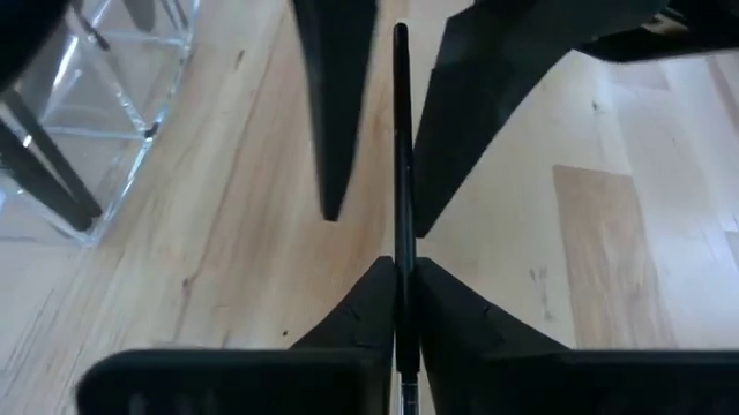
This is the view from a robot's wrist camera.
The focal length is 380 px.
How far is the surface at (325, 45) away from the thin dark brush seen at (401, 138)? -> ~3.7 cm
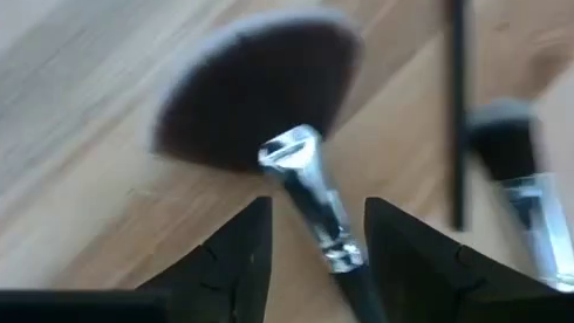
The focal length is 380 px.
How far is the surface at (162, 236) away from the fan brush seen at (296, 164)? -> ~4.9 cm
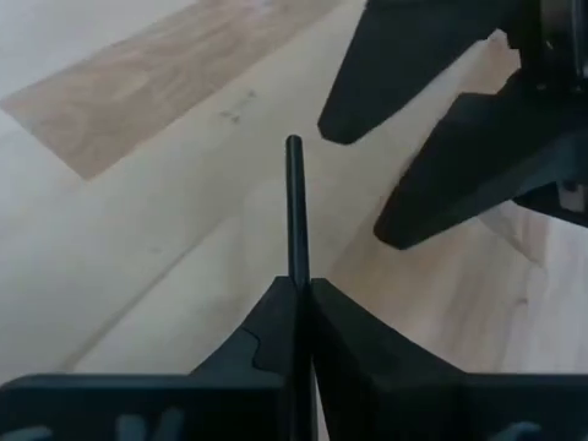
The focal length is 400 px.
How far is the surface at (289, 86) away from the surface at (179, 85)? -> ~5.3 cm
